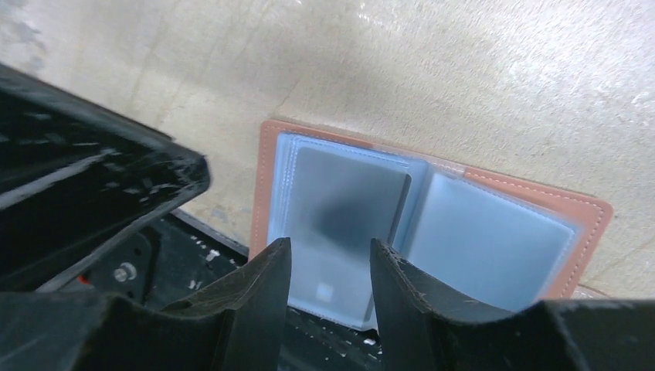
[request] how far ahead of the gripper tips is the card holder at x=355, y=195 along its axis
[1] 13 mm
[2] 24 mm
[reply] 2
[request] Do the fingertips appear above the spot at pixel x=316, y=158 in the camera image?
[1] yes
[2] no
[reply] 2
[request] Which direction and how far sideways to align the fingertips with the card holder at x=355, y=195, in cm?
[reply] right 1.2 cm
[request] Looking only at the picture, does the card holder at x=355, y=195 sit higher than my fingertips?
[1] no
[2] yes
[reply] 2
